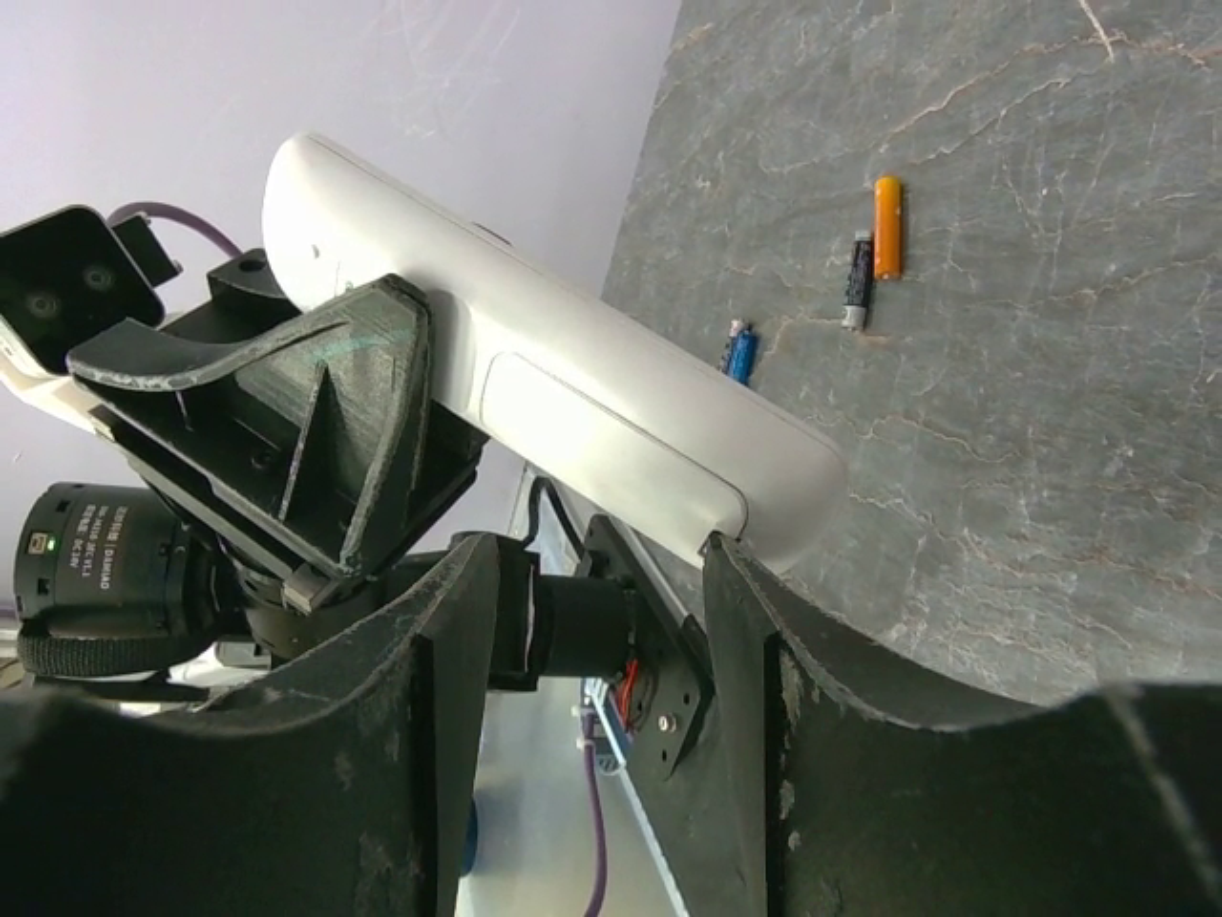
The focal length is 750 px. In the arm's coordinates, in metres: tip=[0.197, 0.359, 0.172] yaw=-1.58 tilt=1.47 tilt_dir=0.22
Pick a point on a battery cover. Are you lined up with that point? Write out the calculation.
Battery cover: at (573, 411)
Going straight down, the gripper lands at: (1116, 617)
Error right in the image ≈ 0.009 m, after correcting for the viewing angle (in raw pixels, the point is left of the landing spot)
Error up in the image ≈ 0.026 m
Image right, in the arm's axes = (cos(yaw), sin(yaw)) = (cos(-1.58), sin(-1.58)) = (-0.009, -1.000)
Image up, in the arm's axes = (-sin(yaw), cos(yaw)) = (1.000, -0.009)
Move = error right × image right + error up × image up = 0.009 × (-0.009, -1.000) + 0.026 × (1.000, -0.009) = (0.026, -0.009) m
Target = tip + move = (0.197, 0.359) + (0.026, -0.009) = (0.223, 0.350) m
Length of the move = √(0.026² + (-0.009)²) = 0.028 m
Lined up (within 0.02 m)? 0.028 ≥ 0.02, so no
